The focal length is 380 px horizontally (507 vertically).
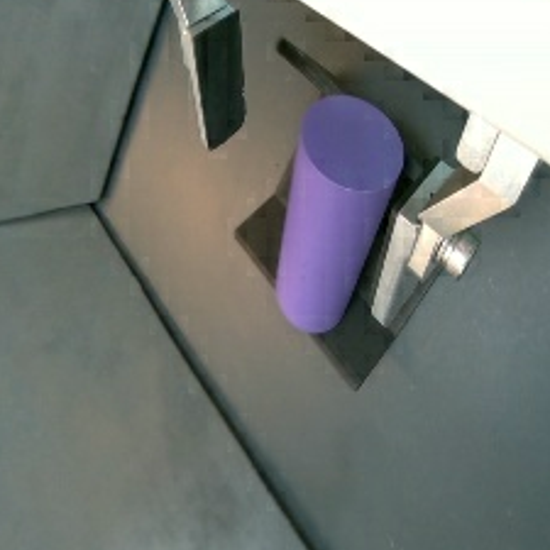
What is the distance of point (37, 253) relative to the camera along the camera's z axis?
0.397m

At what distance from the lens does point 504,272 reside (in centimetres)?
22.3

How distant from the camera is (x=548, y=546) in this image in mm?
224

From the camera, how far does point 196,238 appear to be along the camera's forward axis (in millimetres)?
347

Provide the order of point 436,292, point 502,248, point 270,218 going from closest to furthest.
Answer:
point 502,248, point 436,292, point 270,218

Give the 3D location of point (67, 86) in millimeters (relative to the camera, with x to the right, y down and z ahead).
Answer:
(-195, -133, 357)

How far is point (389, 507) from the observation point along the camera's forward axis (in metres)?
0.273

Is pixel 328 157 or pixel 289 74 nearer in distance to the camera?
pixel 328 157

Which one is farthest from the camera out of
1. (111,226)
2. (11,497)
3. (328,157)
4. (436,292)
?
(111,226)

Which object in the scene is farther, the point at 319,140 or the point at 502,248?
the point at 502,248

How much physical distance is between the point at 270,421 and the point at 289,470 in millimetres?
34

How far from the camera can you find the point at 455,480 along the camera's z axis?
9.76 inches

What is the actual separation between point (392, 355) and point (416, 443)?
48 millimetres

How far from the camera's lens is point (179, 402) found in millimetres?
341

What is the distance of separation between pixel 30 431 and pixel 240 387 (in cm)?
18.8

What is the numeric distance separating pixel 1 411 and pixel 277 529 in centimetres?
25.8

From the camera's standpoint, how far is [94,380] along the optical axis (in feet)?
1.146

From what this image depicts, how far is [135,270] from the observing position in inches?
15.52

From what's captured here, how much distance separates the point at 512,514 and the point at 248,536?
189 millimetres

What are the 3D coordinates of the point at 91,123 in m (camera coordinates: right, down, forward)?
(-0.179, -0.111, 0.372)

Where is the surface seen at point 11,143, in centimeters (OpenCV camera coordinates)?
(-26.0, -9.8, 37.5)

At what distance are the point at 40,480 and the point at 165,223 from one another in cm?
19.7

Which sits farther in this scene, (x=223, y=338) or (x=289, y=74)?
(x=223, y=338)
